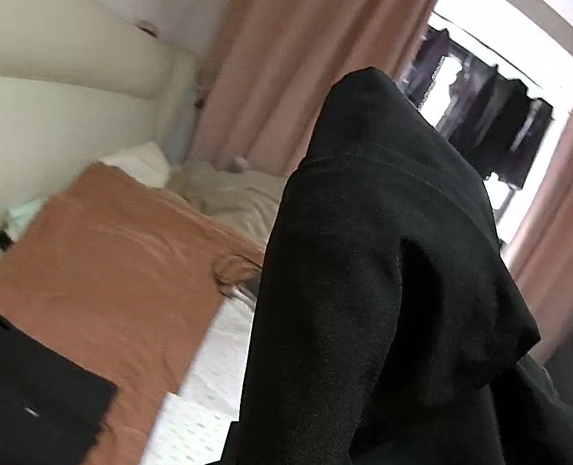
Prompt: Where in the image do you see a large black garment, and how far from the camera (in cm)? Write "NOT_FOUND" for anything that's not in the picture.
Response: (x=382, y=295), 9.8 cm

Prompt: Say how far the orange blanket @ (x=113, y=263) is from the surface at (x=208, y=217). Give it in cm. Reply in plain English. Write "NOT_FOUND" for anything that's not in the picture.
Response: Straight-line distance, the orange blanket @ (x=113, y=263) to the surface at (x=208, y=217): 37.8 cm.

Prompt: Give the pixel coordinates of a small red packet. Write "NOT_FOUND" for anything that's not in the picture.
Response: NOT_FOUND

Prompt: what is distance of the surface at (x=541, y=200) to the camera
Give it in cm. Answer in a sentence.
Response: Seen from the camera, the surface at (x=541, y=200) lies at a depth of 176.8 cm.

